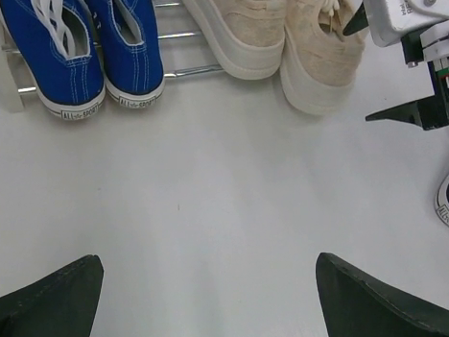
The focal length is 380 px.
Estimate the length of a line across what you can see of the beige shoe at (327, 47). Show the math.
Real size: about 9.8 cm
Endpoints: (284, 50), (364, 46)
Size in pixels = sqrt((364 - 284)^2 + (50 - 46)^2) = 80 px
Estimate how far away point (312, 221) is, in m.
0.425
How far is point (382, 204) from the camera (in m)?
0.451
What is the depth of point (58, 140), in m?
0.416
